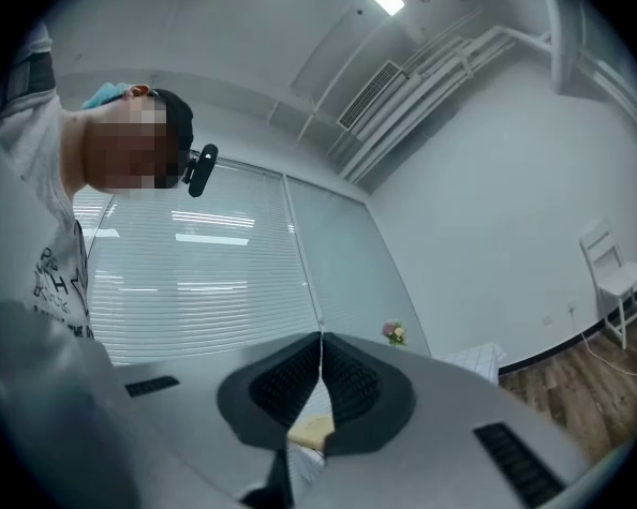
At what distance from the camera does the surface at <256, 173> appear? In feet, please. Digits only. 3.7
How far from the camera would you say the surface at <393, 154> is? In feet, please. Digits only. 6.0
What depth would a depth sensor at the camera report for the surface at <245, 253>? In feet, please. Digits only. 2.6
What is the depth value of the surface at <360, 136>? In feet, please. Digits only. 5.0
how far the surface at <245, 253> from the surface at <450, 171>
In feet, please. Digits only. 6.6
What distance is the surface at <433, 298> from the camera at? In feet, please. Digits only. 4.6
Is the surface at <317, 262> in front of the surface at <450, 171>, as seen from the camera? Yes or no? yes
